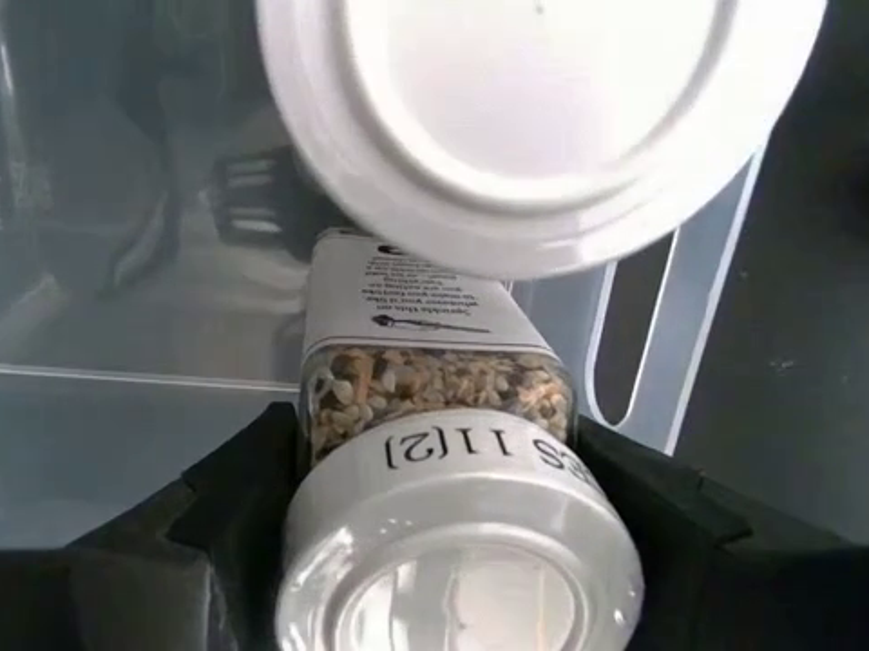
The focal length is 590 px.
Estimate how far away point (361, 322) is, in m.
0.094
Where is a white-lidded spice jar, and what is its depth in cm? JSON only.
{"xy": [460, 550], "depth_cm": 6.2}
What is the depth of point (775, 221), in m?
0.159
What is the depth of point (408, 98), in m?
0.044
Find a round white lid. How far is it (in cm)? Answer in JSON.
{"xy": [522, 129], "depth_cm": 4.5}
